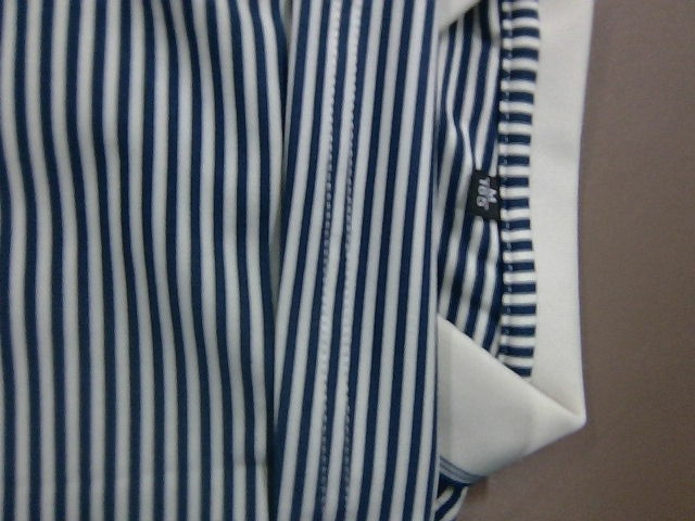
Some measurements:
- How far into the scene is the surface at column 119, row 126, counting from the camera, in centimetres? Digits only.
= 13.5
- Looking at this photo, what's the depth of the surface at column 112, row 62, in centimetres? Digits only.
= 13.4
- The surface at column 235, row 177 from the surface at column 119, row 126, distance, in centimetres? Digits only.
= 3.3
